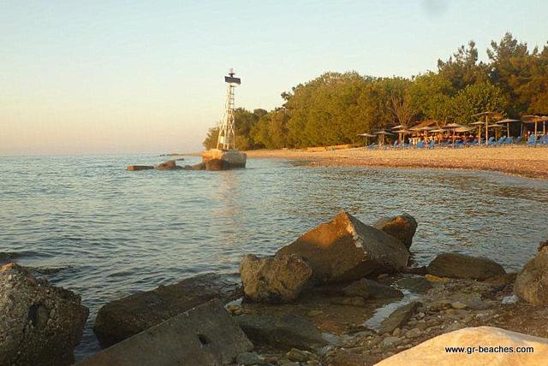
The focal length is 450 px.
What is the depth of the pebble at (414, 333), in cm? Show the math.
Opposite edges: (404, 335), (421, 331)
Actual size ≈ 21.2 cm
Apparent size = √((421 − 404)² + (335 − 331)²) = 17 px
Depth = focal length × actual size / apparent size = 450 × 21.2 / 17 = 561.2 cm
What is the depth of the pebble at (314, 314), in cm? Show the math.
Opposite edges: (307, 314), (323, 312)
Actual size ≈ 24.3 cm
Apparent size = √((323 − 307)² + (314 − 312)²) = 16 px
Depth = focal length × actual size / apparent size = 450 × 24.3 / 16 = 683.4 cm
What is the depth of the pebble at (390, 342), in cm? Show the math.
Opposite edges: (380, 344), (401, 339)
Actual size ≈ 26.2 cm
Apparent size = √((401 − 380)² + (344 − 339)²) = 22 px
Depth = focal length × actual size / apparent size = 450 × 26.2 / 22 = 535.9 cm
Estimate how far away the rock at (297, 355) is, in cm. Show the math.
Opposite edges: (286, 353), (309, 358)
Actual size ≈ 27.0 cm
Apparent size = √((309 − 286)² + (358 − 353)²) = 24 px
Depth = focal length × actual size / apparent size = 450 × 27.0 / 24 = 506.2 cm
